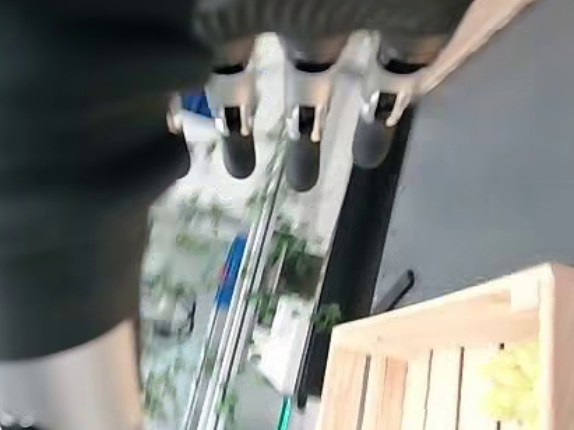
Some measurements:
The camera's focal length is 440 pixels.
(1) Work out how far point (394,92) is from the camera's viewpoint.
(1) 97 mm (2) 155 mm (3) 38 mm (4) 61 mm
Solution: 2
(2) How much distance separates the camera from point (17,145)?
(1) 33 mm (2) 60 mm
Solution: 2
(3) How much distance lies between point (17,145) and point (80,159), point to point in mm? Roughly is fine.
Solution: 9 mm
